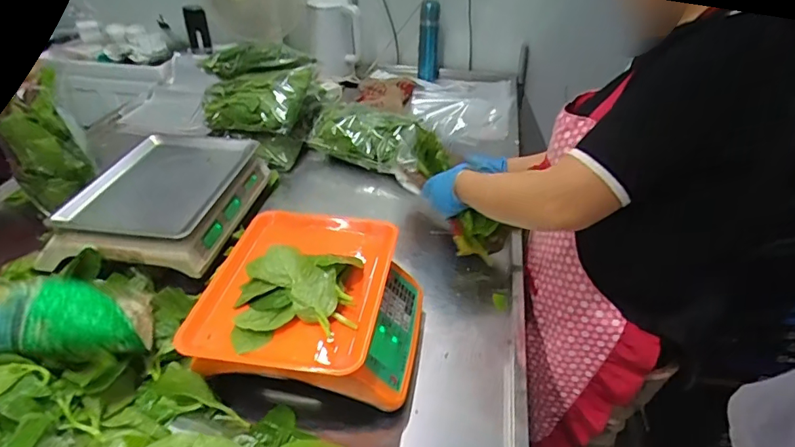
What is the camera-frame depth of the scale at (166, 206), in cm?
91.5
